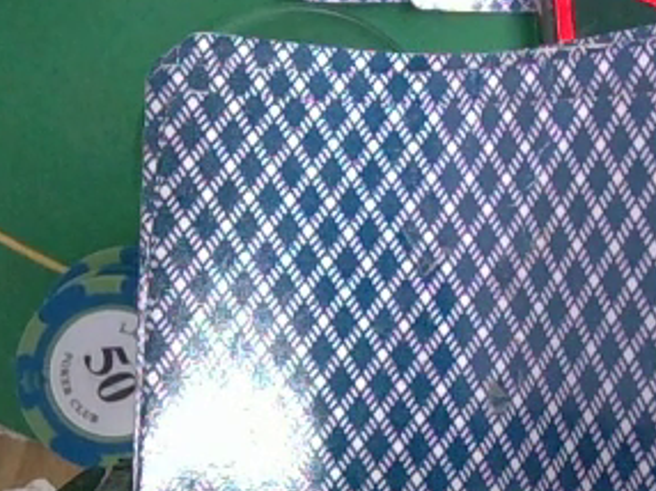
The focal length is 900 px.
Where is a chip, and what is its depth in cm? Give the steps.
Position in the image: (79, 345)
Endpoints: (76, 265), (76, 462)
Apparent size = 462 − 265 = 197 px
Physical size ≈ 4.0 cm
Distance = focal length × physical size / apparent size = 900 × 4.0 / 197 = 18.3 cm
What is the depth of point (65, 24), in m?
0.195
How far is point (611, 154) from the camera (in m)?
0.079
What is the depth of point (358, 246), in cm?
8.0
